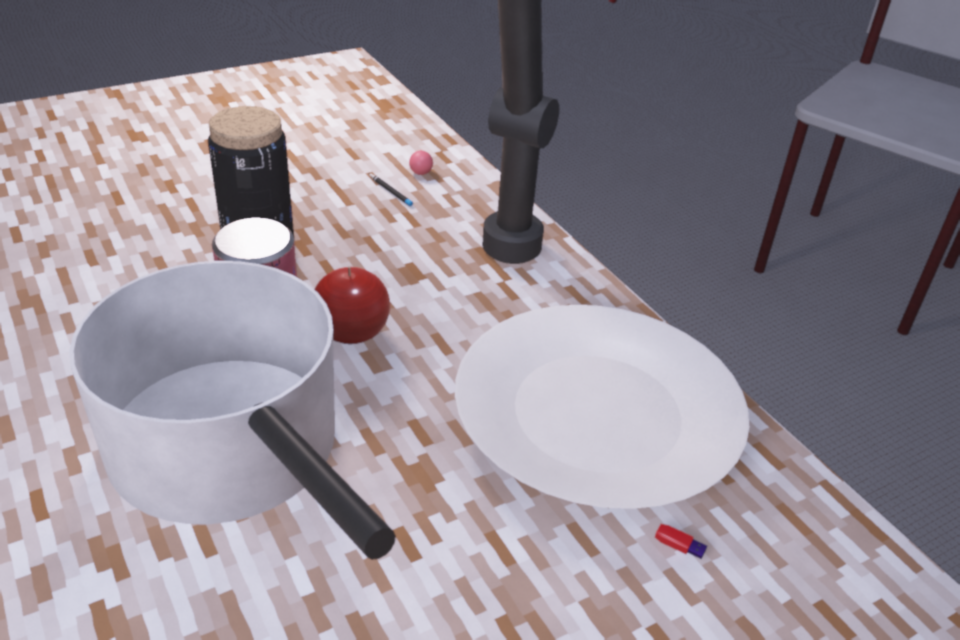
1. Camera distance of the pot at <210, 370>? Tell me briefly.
About 853 millimetres.
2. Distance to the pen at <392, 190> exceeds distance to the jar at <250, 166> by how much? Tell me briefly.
Close to 204 millimetres.
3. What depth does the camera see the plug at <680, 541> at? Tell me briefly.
That's 720 millimetres.
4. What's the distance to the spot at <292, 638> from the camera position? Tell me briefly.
Looks like 646 millimetres.
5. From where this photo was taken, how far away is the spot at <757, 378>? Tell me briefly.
Somewhere near 2066 millimetres.
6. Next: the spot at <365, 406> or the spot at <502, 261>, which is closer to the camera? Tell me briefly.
Should be the spot at <365, 406>.
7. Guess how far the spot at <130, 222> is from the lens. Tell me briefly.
Roughly 1046 millimetres.
